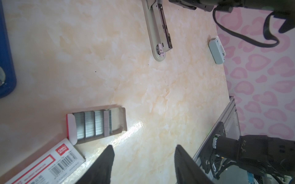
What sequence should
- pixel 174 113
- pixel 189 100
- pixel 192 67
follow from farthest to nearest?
pixel 192 67
pixel 189 100
pixel 174 113

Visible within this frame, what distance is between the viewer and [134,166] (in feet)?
0.631

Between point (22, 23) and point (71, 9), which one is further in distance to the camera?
point (71, 9)

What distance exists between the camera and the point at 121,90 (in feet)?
0.610

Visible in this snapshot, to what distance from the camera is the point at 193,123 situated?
315 mm

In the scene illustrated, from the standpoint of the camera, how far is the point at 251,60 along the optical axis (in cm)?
46.9

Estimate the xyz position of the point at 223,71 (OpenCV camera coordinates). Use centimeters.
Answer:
(37.6, -9.2, 48.9)

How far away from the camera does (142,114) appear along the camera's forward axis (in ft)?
0.686

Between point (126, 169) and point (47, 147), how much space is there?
122 millimetres

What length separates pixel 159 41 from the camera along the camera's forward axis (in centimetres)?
24.5

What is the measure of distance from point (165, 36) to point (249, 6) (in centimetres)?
13.1

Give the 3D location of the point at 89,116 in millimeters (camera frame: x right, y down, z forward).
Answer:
(-79, 34, 149)

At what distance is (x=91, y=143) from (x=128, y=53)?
15.5cm

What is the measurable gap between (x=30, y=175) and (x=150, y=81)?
208mm

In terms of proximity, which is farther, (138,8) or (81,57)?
(138,8)

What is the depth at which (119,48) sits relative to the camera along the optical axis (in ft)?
0.615

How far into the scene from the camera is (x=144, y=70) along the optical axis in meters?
0.219
